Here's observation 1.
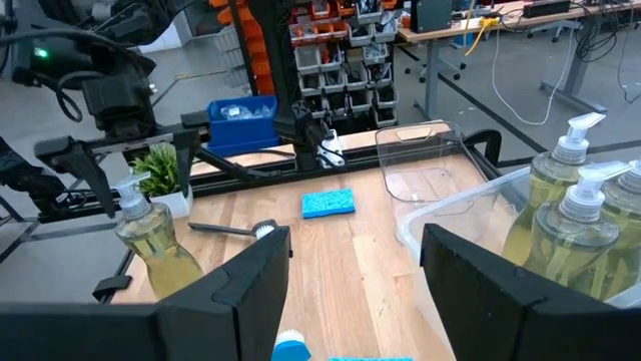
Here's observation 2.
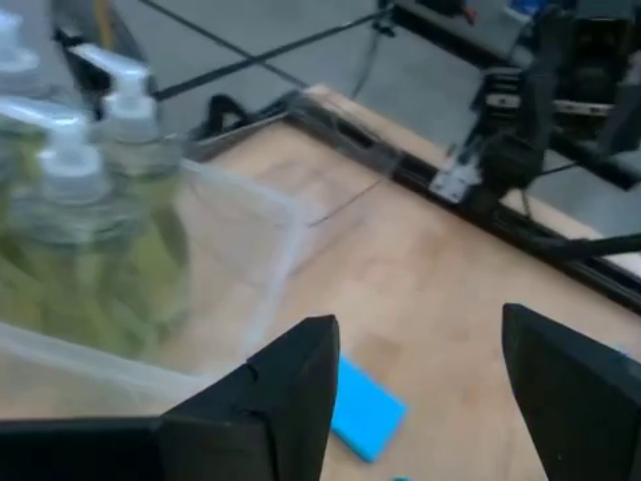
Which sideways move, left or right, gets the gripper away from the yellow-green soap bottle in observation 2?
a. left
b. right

b

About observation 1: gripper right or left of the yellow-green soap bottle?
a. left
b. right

a

